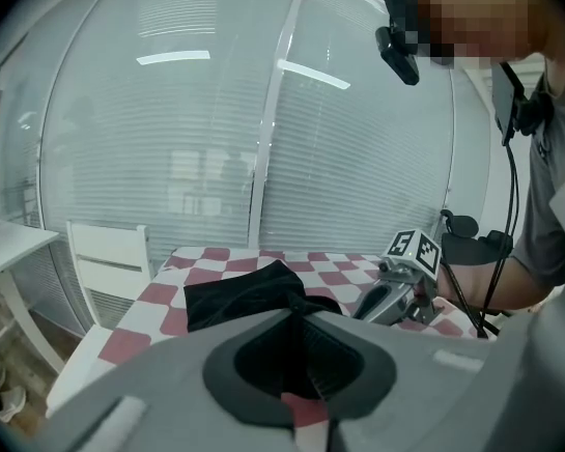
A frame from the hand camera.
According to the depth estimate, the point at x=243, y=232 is 0.52 m from the camera.
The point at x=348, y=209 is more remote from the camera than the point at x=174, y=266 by 0.22 m.
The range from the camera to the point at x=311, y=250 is 0.59 m.
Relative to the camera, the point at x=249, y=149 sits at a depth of 0.45 m.
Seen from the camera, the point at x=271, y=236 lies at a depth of 0.55 m.
